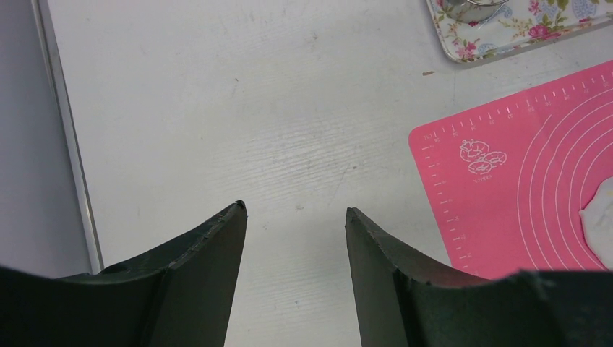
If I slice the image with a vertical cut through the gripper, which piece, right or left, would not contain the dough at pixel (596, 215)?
left

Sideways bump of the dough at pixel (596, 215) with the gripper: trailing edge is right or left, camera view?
left

